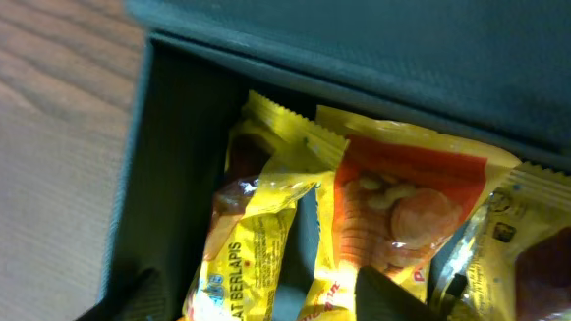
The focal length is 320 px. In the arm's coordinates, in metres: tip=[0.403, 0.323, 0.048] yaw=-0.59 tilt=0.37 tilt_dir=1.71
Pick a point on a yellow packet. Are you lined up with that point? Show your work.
Yellow packet: at (238, 265)
Where the gripper would land: (270, 261)
Offset right in the image ≈ -0.011 m
Offset up in the image ≈ 0.000 m
Image right, in the arm's axes = (cos(yaw), sin(yaw)) = (cos(-0.59), sin(-0.59)) = (0.831, -0.556)
Image up, in the arm's axes = (-sin(yaw), cos(yaw)) = (0.556, 0.831)
Move = offset right × image right + offset up × image up = -0.011 × (0.831, -0.556) + 0.000 × (0.556, 0.831) = (-0.009, 0.006) m
Target = tip + move = (0.403, 0.323) + (-0.009, 0.006) = (0.394, 0.329) m
Distance to move = √((-0.009)² + 0.006²) = 0.011 m
Lined up (within 0.02 m)? 0.011 < 0.02, so yes
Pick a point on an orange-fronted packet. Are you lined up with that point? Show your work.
Orange-fronted packet: at (406, 216)
Where the gripper would land: (270, 261)
Offset right in the image ≈ 0.044 m
Offset up in the image ≈ 0.021 m
Image right, in the arm's axes = (cos(yaw), sin(yaw)) = (cos(-0.59), sin(-0.59)) = (0.831, -0.556)
Image up, in the arm's axes = (-sin(yaw), cos(yaw)) = (0.556, 0.831)
Move = offset right × image right + offset up × image up = 0.044 × (0.831, -0.556) + 0.021 × (0.556, 0.831) = (0.048, -0.007) m
Target = tip + move = (0.403, 0.323) + (0.048, -0.007) = (0.451, 0.316) m
Distance to move = √(0.048² + (-0.007)²) = 0.049 m
Lined up (within 0.02 m)? 0.049 ≥ 0.02, so no
